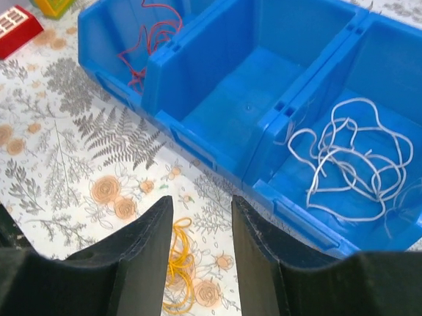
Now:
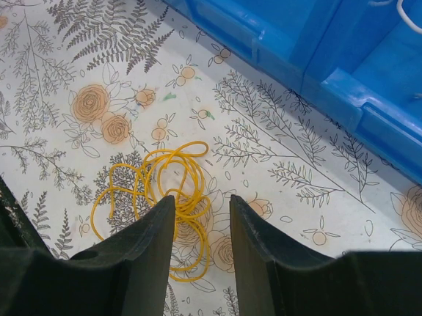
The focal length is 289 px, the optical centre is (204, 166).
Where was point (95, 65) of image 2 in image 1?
[109, 163]
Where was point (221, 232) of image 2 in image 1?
[200, 279]
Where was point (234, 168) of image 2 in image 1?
[208, 235]
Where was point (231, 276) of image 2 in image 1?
[208, 309]
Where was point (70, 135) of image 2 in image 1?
[89, 212]
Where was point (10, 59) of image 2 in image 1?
[42, 155]
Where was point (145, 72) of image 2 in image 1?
[146, 169]
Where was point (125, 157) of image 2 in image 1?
hidden
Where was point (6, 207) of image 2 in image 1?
hidden
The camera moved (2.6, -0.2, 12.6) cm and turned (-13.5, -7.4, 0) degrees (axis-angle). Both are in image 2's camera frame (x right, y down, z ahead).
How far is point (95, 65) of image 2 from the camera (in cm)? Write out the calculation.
Match in image 1: (109, 163)
Lens distortion: small
Without the rotation = (109, 163) rotated by (13.5, 7.4, 0) degrees = (147, 95)
Shift in x = 147 - 95 = 52 px
Pixels from centre = 147 - 204 = -57 px
Depth = (focal length × move right - pixels from centre × move ahead) / shift = (289 × 2.6 - (-57) × 12.6) / 52 = (751.4 - (-718.2)) / 52 = 1469.6 / 52 = 28.3 cm
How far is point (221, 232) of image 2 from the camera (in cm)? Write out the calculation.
Match in image 1: (200, 279)
Lens distortion: small
Without the rotation = (200, 279) rotated by (13.5, 7.4, 0) degrees = (237, 206)
Shift in y = 206 - 232 = -26 px
Pixels from centre = 206 - 166 = 40 px
Depth = (focal length × move down - pixels from centre × move ahead) / shift = (289 × (-0.2) - 40 × 12.6) / (-26) = (-57.8 - 504) / (-26) = -561.8 / (-26) = 21.6 cm
